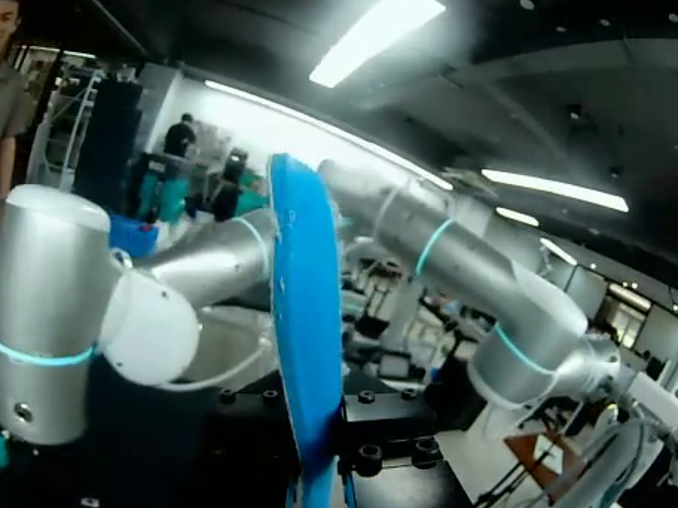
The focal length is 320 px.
Operator: From this vantage point, how far off is the spot at (x=421, y=146)? Measure in m. Leave out the unit.
Robot: 5.07
Operator: Let me know the depth of the spot at (x=439, y=67). Measure in m. Leave out the unit.
Robot: 2.66
Operator: Answer this for the image: the spot at (x=149, y=76) closer to the camera than the spot at (x=571, y=340)? (Y/N)
Robot: N
Operator: How far is the spot at (x=225, y=11) from where the picture was taken? Measure in m. Leave out the unit.
Robot: 2.70
Operator: 2 m: is the spot at (x=252, y=3) farther than that from the camera? (Y/N)
Robot: Y
Operator: Is the spot at (x=467, y=470) less than 1 m away from where the picture was taken? (Y/N)
Robot: N
Operator: Estimate the true distance between the spot at (x=252, y=3) and the spot at (x=149, y=76). Measure in m. Leave out the unit.
Robot: 2.41
